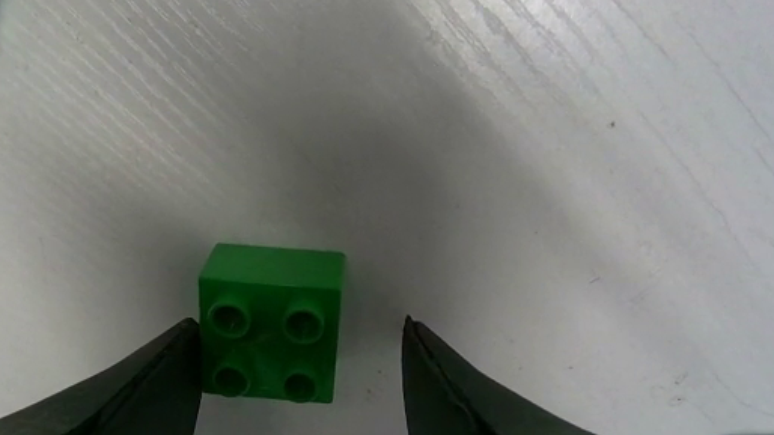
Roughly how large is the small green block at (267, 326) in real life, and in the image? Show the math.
Physical size ≈ 3.5 cm
Opposite edges: (263, 396), (273, 248)
Apparent size = √((273 − 263)² + (396 − 248)²) = 148 px
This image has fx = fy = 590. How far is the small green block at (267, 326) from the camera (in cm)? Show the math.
Distance from the camera = focal length × physical size / apparent size = 590 × 3.5 / 148 = 14.0 cm
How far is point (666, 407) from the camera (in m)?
0.159
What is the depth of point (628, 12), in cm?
11.8
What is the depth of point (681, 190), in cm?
13.3
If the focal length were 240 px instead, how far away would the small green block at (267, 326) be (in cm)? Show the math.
Distance from the camera = focal length × physical size / apparent size = 240 × 3.5 / 148 = 5.7 cm
